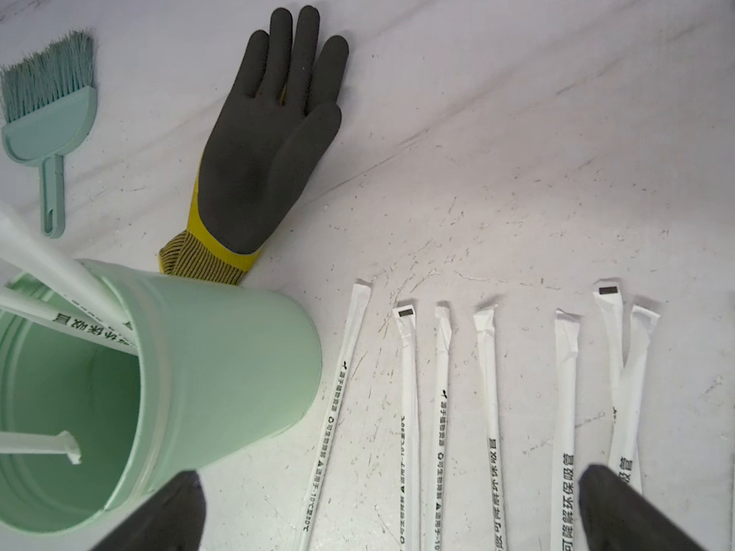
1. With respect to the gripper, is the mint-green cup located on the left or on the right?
I'm going with left.
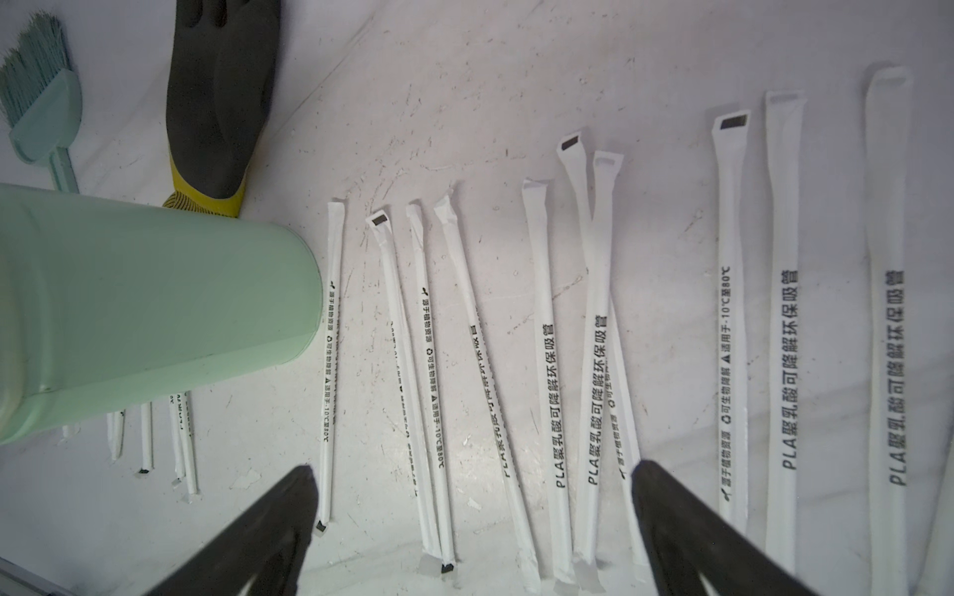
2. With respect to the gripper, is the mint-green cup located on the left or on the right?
I'm going with left.
